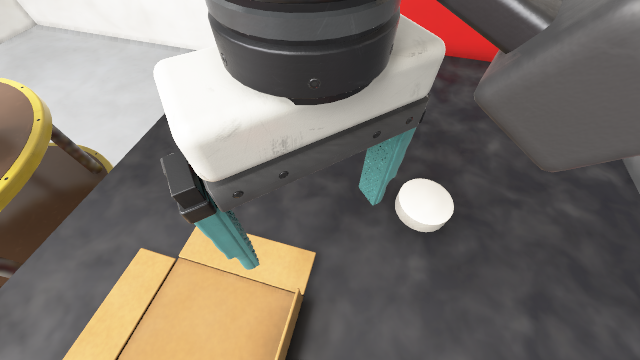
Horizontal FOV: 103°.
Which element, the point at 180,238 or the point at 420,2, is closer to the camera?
the point at 180,238

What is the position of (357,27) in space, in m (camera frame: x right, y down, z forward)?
(0.010, -0.040, 0.067)

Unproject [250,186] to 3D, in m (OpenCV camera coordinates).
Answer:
(-0.029, 0.003, 0.106)

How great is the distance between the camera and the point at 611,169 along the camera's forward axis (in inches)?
15.25

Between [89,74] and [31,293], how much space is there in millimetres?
2642

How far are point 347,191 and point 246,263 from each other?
206mm

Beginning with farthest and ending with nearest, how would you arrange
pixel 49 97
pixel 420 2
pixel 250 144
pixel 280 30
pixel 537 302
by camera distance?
pixel 49 97, pixel 420 2, pixel 537 302, pixel 250 144, pixel 280 30

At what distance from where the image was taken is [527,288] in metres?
0.291

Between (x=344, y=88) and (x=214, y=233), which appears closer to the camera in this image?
(x=344, y=88)

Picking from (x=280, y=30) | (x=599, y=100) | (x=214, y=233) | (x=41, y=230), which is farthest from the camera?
(x=41, y=230)

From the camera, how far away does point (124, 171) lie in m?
0.388

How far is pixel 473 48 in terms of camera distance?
21.37 inches

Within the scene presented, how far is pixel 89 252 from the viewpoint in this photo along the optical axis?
31.6cm

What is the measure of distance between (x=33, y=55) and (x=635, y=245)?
148.91 inches

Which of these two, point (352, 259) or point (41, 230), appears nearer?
point (352, 259)

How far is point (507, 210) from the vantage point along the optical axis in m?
0.348

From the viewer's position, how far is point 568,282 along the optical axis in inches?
11.59

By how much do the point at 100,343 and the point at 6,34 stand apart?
387.3cm

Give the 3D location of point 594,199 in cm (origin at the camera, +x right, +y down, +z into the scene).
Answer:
(38.6, 2.7, 35.7)

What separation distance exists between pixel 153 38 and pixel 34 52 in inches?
42.26

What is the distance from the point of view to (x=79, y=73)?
7.016 ft

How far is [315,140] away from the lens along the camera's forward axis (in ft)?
0.343

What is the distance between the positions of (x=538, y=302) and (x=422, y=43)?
0.331 m
